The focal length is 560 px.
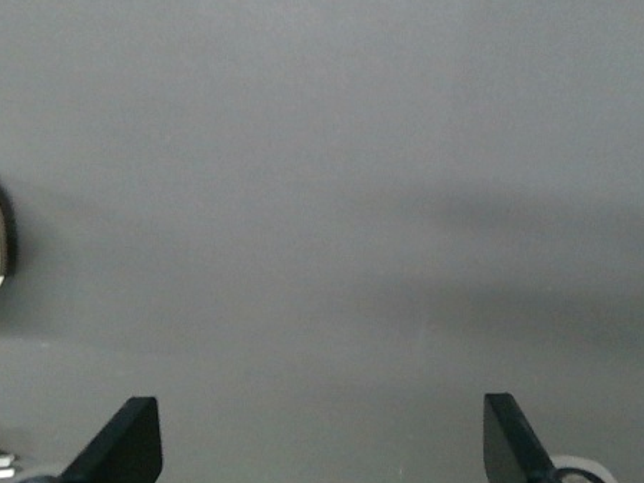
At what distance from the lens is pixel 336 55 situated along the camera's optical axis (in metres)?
0.46

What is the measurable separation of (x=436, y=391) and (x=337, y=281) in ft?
0.49

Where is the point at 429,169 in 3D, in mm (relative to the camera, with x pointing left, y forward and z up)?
(-94, 477, 62)

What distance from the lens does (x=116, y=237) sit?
0.54 m

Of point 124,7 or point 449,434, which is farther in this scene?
point 449,434

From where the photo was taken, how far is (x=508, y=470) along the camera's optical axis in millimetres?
124

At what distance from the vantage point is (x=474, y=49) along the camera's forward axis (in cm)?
44.0

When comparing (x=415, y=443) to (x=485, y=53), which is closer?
(x=485, y=53)

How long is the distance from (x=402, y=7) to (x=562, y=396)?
390 mm

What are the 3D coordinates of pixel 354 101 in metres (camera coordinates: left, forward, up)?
(-0.028, 0.467, 0.119)

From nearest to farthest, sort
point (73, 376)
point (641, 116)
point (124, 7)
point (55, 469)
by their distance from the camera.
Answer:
point (641, 116) < point (124, 7) < point (73, 376) < point (55, 469)

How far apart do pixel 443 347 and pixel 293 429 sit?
181 mm

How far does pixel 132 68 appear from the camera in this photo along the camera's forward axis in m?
0.48

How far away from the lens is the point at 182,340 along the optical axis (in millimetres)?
566

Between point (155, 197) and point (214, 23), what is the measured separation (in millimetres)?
165

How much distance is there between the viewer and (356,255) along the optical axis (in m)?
0.51

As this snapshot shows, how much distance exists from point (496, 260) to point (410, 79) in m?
0.18

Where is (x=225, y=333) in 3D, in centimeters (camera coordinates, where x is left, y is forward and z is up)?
(9.3, 55.7, -9.0)

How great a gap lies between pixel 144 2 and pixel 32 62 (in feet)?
0.39

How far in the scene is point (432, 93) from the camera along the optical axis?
17.94 inches

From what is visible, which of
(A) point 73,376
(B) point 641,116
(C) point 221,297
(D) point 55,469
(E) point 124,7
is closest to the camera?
(B) point 641,116

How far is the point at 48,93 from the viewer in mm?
503

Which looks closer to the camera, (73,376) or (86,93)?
(86,93)
